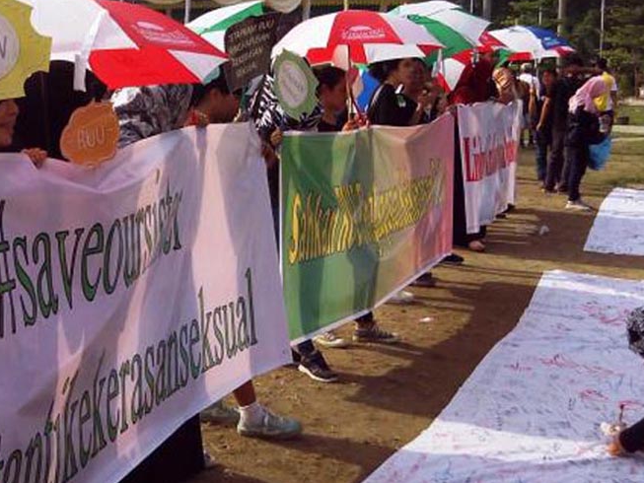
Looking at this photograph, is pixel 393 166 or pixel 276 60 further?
pixel 393 166

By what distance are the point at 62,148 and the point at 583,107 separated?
9673 mm

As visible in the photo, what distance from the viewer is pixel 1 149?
2.81 meters

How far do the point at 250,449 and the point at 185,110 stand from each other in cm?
154

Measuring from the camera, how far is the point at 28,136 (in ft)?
10.6

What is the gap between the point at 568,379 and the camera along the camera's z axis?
17.5 feet

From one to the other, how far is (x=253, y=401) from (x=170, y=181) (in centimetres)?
137

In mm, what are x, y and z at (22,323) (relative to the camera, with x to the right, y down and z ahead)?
(-799, 220, 2537)

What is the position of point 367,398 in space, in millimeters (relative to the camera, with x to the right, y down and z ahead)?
(237, 823, 5055)

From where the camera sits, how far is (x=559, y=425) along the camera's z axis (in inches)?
183

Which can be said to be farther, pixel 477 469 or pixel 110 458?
pixel 477 469

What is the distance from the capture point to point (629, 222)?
35.9 feet

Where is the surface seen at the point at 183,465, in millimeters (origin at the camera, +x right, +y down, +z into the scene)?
(-560, 910, 3897)

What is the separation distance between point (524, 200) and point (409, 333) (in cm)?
684

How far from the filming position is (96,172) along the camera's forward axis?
2.98 meters

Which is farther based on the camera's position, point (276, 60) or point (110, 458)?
point (276, 60)

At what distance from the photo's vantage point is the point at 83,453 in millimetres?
2911

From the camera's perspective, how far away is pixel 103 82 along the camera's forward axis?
3.44 m

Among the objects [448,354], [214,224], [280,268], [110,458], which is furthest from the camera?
[448,354]

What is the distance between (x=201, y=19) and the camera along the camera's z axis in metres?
6.56

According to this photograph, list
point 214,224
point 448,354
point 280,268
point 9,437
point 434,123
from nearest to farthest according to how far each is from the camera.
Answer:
point 9,437
point 214,224
point 280,268
point 448,354
point 434,123

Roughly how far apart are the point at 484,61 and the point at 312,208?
5097 mm

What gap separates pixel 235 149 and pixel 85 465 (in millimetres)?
1687
